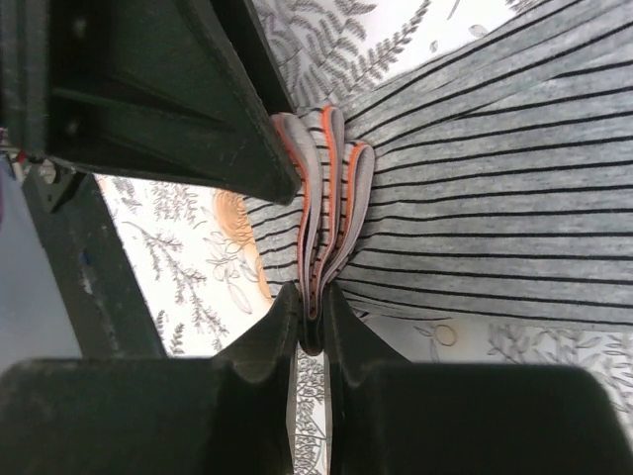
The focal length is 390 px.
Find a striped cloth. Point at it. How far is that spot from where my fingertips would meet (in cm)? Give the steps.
Where the fingertips would meet: at (313, 291), depth ≈ 14.9 cm
Striped cloth: at (499, 215), depth ≈ 12.4 cm
Ahead = object depth − fingertip depth = 12.4 − 14.9 = -2.5 cm
Right of the fingertips ≈ 6.0 cm
Down from the fingertips ≈ -2.8 cm
Straight-line distance = √(ahead² + right² + down²) = √((-2.5)² + 6.0² + (-2.8)²) = 7.1 cm
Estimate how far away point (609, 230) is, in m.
0.107
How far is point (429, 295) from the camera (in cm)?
13.8
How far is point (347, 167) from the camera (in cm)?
14.2
